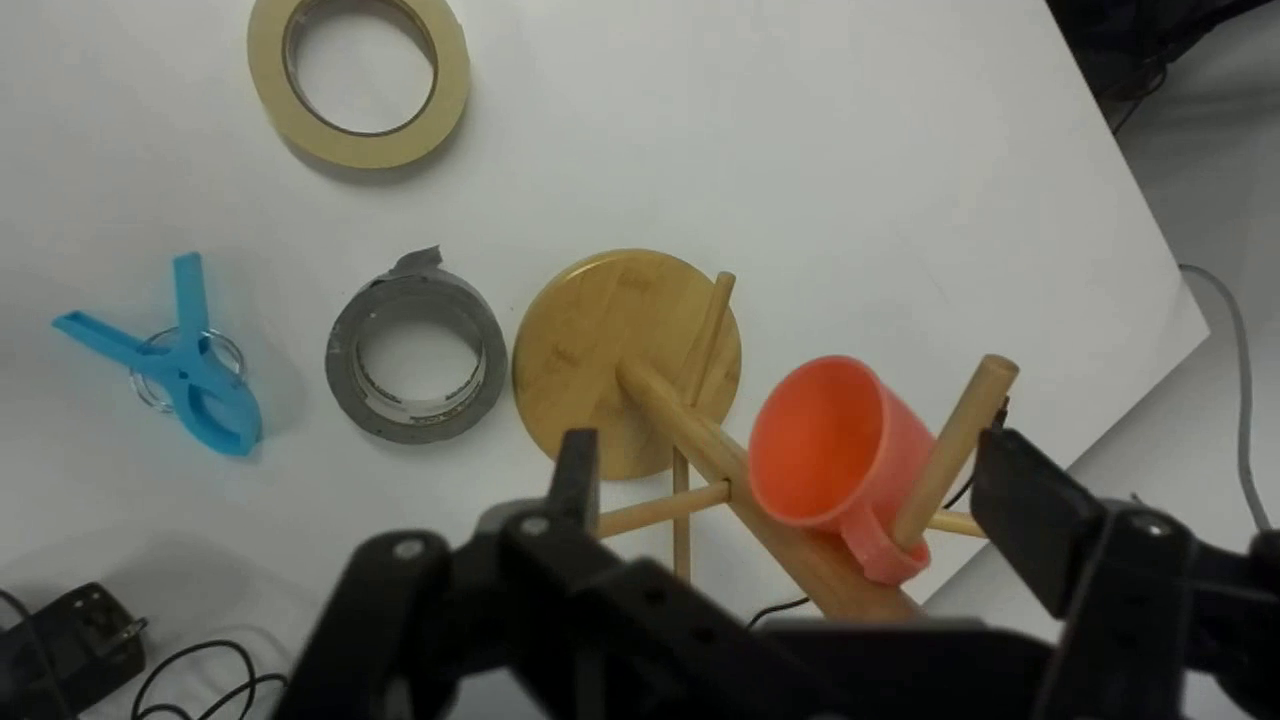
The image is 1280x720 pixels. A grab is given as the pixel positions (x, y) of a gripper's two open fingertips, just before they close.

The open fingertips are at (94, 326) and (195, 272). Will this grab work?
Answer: No

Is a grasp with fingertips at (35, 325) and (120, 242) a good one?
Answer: No

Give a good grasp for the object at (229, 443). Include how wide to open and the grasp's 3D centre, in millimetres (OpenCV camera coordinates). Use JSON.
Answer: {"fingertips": [[148, 391], [237, 344]], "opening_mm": 56, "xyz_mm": [-266, 4, 435]}

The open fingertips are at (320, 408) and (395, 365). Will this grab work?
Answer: Yes

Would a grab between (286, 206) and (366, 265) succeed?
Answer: No

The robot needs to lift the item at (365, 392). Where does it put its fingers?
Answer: [[312, 345], [380, 348]]

